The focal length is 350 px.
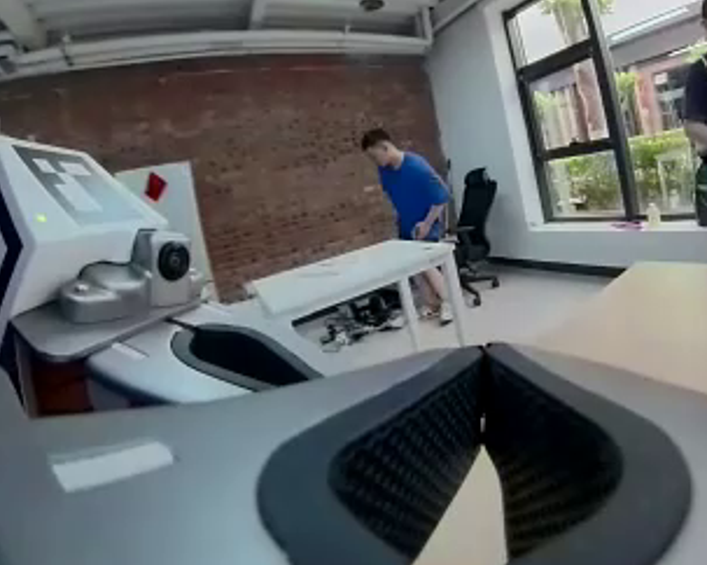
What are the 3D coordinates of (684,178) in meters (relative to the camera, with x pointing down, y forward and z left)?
(-0.565, 1.566, -2.159)

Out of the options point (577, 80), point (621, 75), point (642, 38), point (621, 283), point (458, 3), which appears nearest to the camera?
point (621, 283)

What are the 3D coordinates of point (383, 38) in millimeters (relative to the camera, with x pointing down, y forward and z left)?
(-2207, 2779, -139)

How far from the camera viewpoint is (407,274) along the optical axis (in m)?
1.446

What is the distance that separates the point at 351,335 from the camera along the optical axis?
268.5 cm

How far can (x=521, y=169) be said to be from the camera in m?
2.694

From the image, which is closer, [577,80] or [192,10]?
[577,80]

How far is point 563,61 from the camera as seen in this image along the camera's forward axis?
2.036 m

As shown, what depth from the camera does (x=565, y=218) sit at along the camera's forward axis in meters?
2.715

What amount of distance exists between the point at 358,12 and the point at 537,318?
3.160m

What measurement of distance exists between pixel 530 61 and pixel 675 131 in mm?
1462

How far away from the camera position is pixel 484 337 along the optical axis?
7.023ft

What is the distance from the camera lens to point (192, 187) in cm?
245.4

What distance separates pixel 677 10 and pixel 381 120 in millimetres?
2810

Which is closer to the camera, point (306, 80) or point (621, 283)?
point (621, 283)

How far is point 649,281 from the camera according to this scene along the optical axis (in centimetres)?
56.6

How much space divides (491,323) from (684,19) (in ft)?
8.092

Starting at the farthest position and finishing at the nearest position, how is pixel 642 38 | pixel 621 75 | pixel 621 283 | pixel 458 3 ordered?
pixel 458 3 > pixel 621 75 > pixel 642 38 > pixel 621 283

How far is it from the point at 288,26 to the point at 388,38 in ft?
3.131

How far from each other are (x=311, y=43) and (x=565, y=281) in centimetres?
298.1

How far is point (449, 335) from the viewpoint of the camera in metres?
2.235

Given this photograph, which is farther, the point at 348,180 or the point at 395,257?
the point at 348,180

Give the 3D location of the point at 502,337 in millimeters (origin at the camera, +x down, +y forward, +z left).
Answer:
(368, 2056, -869)
